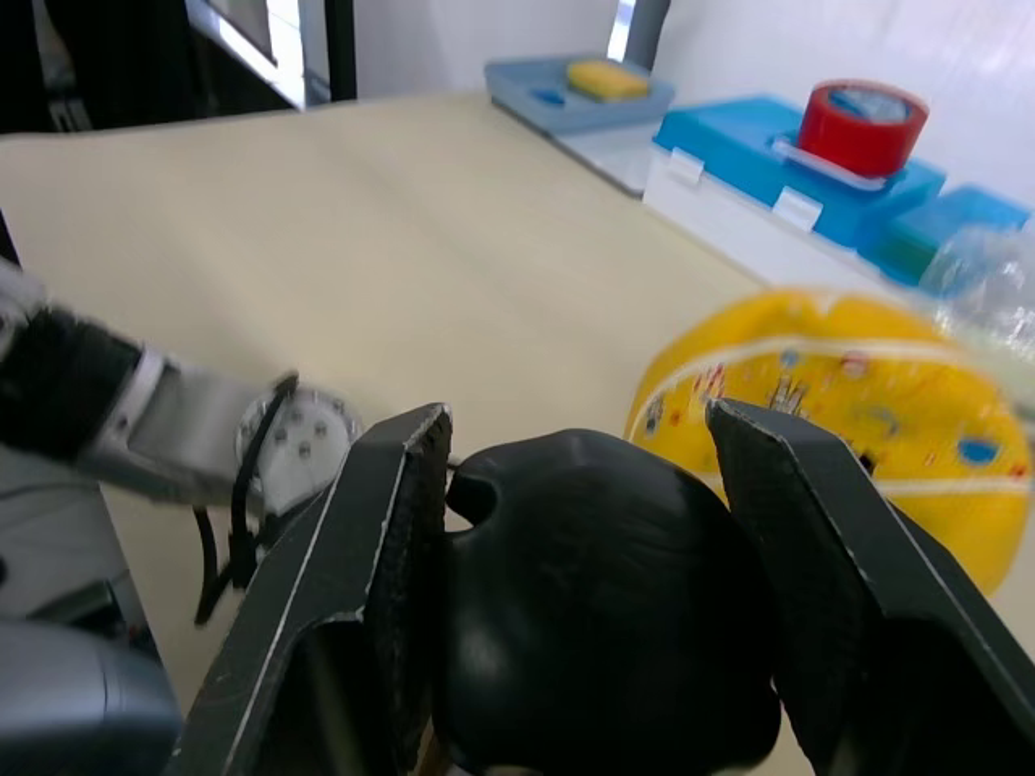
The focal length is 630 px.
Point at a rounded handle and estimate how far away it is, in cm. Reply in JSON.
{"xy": [591, 598], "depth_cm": 6.8}
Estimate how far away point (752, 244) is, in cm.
59.2
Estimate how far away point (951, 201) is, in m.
0.553
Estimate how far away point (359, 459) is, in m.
0.075
